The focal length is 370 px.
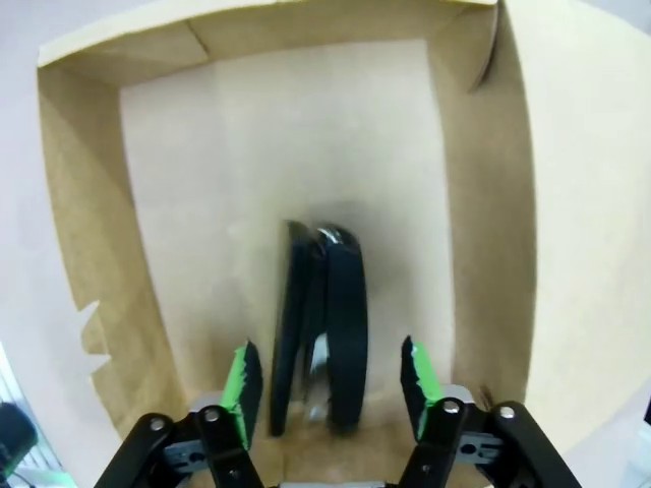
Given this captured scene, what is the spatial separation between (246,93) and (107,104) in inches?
3.06

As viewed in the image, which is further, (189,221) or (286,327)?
(189,221)

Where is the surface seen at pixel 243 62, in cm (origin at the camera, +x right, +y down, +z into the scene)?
(-4.6, -10.7, 18.6)

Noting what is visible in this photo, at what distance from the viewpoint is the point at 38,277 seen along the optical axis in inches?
7.76

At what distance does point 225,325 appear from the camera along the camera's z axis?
0.699 ft

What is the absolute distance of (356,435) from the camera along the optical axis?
210 mm

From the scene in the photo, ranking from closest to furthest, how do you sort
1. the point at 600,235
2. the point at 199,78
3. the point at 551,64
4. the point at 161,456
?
the point at 161,456 < the point at 551,64 < the point at 600,235 < the point at 199,78

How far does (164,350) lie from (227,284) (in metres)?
0.056

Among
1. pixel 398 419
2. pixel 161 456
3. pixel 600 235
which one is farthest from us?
pixel 398 419

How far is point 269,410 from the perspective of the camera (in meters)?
0.206

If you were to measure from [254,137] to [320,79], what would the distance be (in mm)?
49

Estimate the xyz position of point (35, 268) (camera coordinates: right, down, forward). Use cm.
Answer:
(-19.7, 1.1, 19.6)

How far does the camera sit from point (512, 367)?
16.1 centimetres

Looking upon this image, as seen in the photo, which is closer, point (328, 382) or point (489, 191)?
point (489, 191)

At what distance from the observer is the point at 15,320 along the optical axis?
0.200 metres

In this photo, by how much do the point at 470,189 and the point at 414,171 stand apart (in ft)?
0.119

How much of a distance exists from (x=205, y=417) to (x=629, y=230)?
205 millimetres

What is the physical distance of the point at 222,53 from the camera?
162 millimetres

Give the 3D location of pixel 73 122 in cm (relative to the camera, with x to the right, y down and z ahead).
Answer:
(-10.8, -5.6, 12.6)

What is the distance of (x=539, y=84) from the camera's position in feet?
0.380

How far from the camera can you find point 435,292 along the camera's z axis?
8.70 inches

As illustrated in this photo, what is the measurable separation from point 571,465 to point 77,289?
43.4 cm

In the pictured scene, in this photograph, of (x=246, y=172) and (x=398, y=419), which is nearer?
(x=246, y=172)
